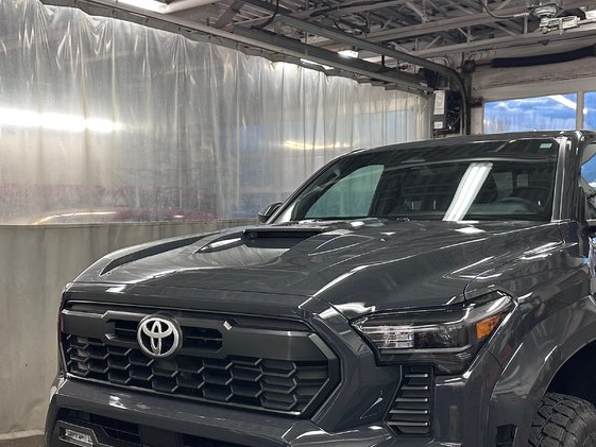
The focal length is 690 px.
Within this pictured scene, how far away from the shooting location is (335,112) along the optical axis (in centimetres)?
701

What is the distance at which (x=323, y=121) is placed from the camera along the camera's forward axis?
22.5 feet

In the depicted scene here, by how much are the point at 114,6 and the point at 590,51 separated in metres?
5.63

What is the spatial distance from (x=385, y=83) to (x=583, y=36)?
235 cm

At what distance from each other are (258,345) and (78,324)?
0.72 meters

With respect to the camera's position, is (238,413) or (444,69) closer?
(238,413)

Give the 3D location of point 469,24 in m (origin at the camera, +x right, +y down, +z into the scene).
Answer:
(1.77, -2.04, 7.21)

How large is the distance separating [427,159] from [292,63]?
3556mm

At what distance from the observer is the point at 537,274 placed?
2005mm

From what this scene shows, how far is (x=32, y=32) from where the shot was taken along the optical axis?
4.27 metres

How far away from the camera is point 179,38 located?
519cm

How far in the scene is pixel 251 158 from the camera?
19.5ft

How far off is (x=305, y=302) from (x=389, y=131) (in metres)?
6.43

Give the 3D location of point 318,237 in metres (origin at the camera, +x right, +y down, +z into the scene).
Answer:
(0.07, 0.05, 2.31)

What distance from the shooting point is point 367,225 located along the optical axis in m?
2.58

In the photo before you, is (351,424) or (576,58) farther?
(576,58)

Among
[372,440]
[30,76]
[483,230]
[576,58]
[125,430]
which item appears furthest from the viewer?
[576,58]

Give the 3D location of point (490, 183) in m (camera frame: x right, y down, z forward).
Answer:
(0.77, -0.16, 2.75)

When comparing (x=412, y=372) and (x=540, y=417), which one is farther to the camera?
(x=540, y=417)

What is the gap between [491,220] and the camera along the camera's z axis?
256 centimetres

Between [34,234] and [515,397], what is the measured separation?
3.37m

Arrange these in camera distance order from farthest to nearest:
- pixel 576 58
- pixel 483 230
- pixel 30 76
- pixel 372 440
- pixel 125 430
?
pixel 576 58 → pixel 30 76 → pixel 483 230 → pixel 125 430 → pixel 372 440

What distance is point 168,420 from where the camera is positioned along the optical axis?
1.76 metres
